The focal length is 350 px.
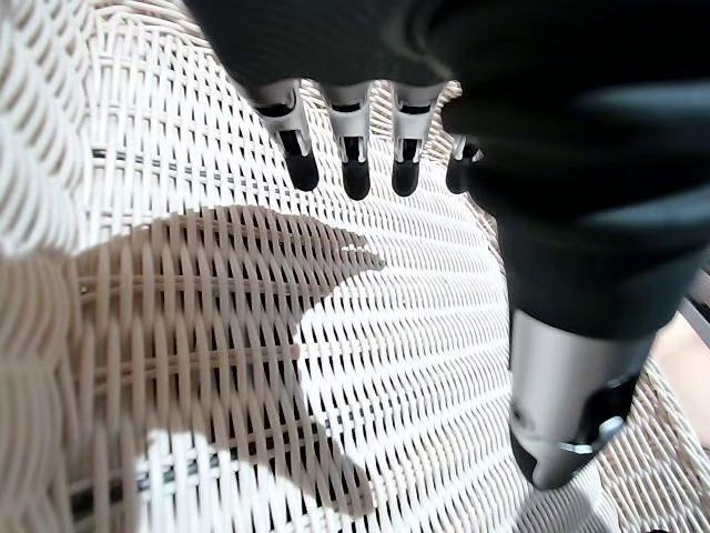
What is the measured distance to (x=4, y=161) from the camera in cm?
8.1

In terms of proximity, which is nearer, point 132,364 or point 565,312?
point 565,312

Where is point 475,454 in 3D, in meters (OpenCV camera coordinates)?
(0.061, 0.092, 0.191)

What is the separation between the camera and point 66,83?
0.116 meters

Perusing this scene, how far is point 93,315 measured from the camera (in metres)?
0.107

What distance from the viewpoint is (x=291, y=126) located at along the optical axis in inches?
4.61

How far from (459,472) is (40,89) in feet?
0.727

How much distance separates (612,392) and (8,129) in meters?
0.148

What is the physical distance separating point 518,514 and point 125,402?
0.200 m

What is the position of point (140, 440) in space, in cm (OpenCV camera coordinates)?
(-6.3, 4.4, 9.9)

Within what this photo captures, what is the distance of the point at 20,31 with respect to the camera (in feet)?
0.297

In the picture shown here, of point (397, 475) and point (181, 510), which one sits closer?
point (181, 510)

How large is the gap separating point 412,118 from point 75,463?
0.143m

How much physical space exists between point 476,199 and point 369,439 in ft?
0.393

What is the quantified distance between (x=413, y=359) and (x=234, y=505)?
11.1 centimetres

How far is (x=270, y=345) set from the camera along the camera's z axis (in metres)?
0.138

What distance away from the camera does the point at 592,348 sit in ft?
0.202

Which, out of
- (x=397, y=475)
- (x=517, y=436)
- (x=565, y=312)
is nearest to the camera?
(x=565, y=312)

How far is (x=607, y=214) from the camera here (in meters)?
0.048

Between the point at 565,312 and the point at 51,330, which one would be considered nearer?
the point at 565,312

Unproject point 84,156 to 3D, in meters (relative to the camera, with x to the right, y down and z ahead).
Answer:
(-0.099, -0.047, 0.125)

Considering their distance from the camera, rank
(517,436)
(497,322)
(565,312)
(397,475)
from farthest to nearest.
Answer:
(497,322) > (397,475) > (517,436) > (565,312)

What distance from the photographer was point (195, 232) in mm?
140
